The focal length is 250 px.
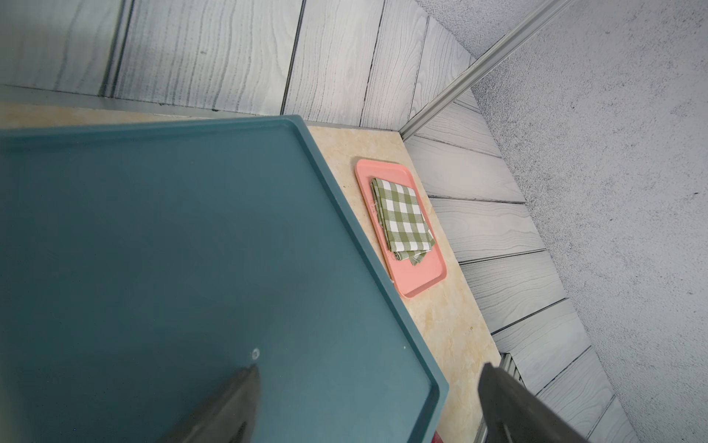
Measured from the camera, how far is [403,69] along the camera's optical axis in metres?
0.525

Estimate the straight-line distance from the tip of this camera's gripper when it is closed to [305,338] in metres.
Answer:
0.036

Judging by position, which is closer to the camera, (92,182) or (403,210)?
(92,182)

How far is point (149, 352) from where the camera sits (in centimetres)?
8.2

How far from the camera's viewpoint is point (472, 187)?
28.14 inches

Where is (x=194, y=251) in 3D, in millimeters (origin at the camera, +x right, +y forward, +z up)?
(-69, 102, -7)

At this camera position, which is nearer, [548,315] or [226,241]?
[226,241]

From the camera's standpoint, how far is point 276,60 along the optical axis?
1.214 ft

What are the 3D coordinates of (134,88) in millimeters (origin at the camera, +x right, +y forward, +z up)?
(-271, 295, 161)

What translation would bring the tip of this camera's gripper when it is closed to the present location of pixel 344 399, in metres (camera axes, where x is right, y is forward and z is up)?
(-0.008, 0.027, -0.027)

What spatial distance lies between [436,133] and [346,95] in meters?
0.342

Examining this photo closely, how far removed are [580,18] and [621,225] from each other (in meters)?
0.425

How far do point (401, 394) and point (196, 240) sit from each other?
0.440 feet

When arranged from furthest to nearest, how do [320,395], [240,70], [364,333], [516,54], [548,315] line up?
[548,315] > [516,54] > [240,70] > [364,333] > [320,395]

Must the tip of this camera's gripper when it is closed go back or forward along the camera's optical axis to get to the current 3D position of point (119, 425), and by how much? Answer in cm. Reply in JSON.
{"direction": "back", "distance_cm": 2.2}

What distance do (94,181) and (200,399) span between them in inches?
3.27

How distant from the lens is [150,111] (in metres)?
0.301

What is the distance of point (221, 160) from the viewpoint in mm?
122

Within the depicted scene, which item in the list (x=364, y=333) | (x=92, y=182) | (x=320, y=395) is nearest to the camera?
(x=92, y=182)

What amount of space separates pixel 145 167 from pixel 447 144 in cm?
74.5

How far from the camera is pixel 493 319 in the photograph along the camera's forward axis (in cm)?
76.4

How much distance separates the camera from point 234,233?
0.375 ft

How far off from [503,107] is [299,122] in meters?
0.666

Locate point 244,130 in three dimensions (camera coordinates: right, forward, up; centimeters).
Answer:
(-6.4, 13.5, 5.2)

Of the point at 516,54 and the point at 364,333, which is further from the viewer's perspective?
the point at 516,54

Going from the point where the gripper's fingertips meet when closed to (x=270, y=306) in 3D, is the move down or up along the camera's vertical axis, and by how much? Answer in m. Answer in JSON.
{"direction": "up", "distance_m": 0.019}

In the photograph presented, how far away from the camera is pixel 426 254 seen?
0.623m
